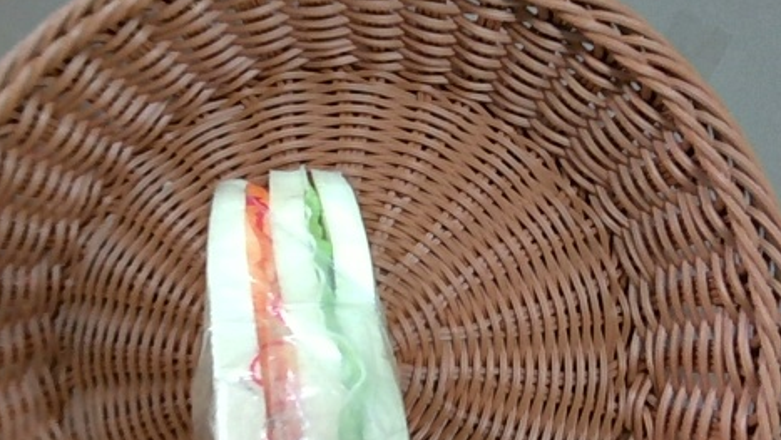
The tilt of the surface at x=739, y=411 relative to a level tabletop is 58°.
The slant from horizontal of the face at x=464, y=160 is 3°.
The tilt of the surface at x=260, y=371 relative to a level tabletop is 39°.
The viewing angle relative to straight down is 5°.
